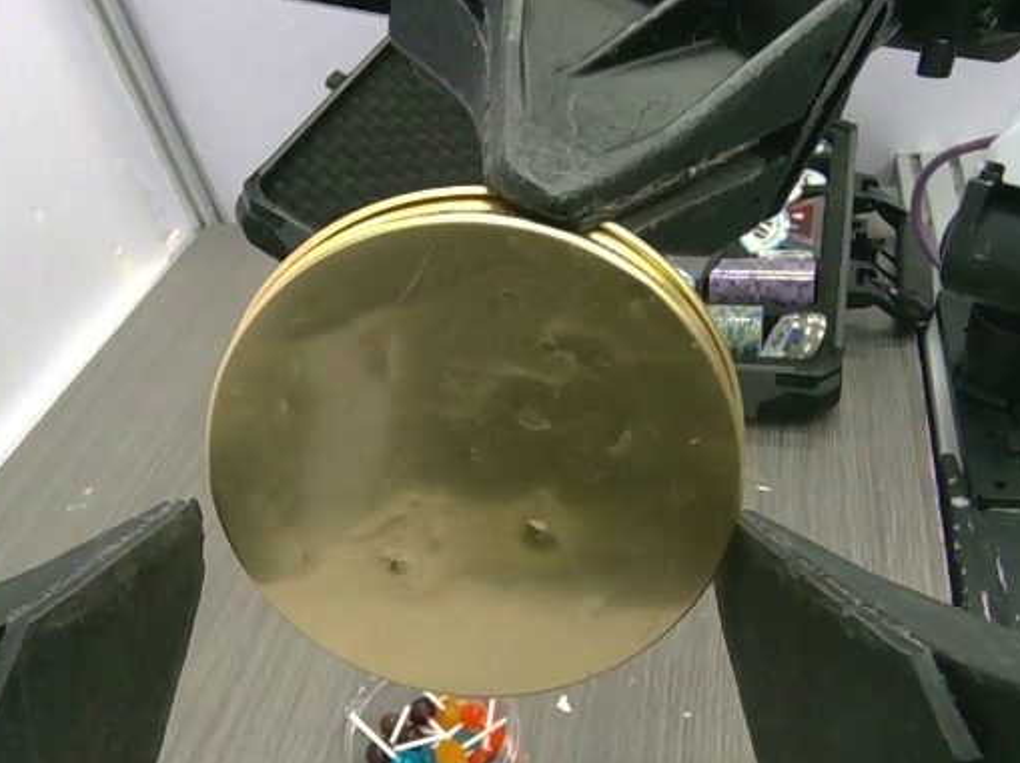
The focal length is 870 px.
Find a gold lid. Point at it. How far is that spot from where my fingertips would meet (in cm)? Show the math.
Where the fingertips would meet: at (455, 523), depth ≈ 14.9 cm
Gold lid: at (479, 405), depth ≈ 12.7 cm
Forward = object depth - fingertip depth = 12.7 - 14.9 = -2.2 cm
Right of the fingertips ≈ 0.4 cm
Down from the fingertips ≈ -2.0 cm
Straight-line distance = sqrt(forward^2 + right^2 + down^2) = sqrt((-2.2)^2 + 0.4^2 + (-2.0)^2) = 3.0 cm
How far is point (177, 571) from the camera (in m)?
0.137
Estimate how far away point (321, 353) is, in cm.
12.5
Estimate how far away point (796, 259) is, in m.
0.587
